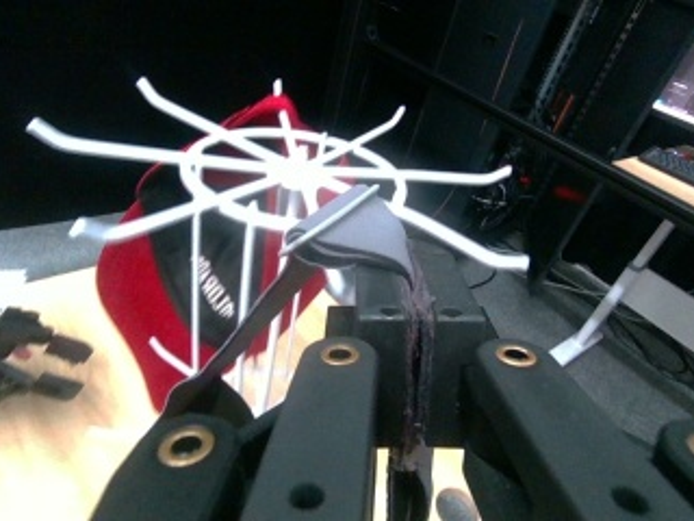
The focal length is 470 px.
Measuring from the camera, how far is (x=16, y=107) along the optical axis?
123.5 cm

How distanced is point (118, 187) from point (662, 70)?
1.664m

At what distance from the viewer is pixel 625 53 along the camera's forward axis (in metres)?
1.620

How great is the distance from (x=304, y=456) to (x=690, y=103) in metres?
1.618

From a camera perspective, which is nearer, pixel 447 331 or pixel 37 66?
pixel 447 331

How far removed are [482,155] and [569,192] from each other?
0.370 metres

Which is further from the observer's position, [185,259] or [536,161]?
[536,161]

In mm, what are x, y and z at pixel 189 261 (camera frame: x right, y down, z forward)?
(-139, 1, 419)

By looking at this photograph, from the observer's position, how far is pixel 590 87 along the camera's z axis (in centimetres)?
177.2

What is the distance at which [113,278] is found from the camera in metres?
0.422

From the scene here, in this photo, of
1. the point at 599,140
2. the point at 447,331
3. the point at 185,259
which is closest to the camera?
the point at 447,331

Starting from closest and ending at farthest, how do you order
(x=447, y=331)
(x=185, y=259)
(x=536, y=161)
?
(x=447, y=331) → (x=185, y=259) → (x=536, y=161)

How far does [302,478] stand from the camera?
50 millimetres

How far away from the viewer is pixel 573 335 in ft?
5.604

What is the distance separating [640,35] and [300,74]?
1.145 metres

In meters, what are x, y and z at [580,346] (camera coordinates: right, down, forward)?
(0.834, 0.306, 1.668)

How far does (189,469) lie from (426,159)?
5.913ft

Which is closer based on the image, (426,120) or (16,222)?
(16,222)

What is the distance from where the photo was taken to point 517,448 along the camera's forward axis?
5.8cm

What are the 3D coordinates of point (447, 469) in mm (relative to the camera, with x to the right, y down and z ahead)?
(120, 249, 558)

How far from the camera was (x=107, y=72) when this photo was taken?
4.266ft

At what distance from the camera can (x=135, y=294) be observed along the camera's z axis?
42.1cm

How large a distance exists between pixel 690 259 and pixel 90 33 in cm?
195.0
